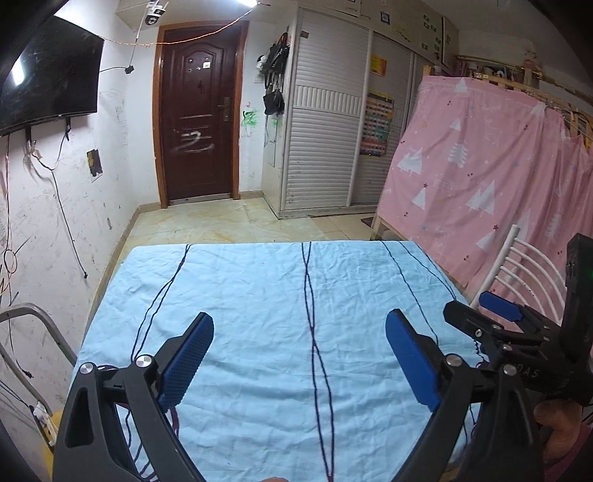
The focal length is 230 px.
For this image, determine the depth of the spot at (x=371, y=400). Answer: 18.5 centimeters
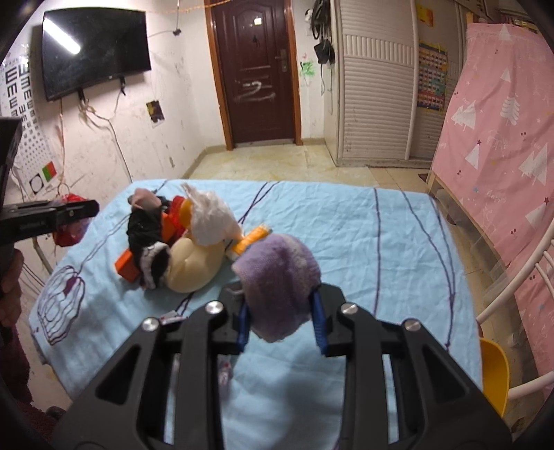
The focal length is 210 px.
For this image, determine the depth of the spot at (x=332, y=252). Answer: 21.6 centimeters
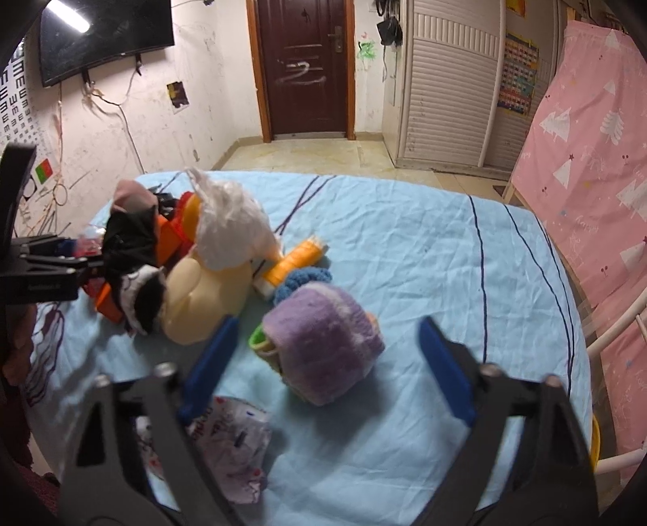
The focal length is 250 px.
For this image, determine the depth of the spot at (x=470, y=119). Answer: 143.2 centimeters
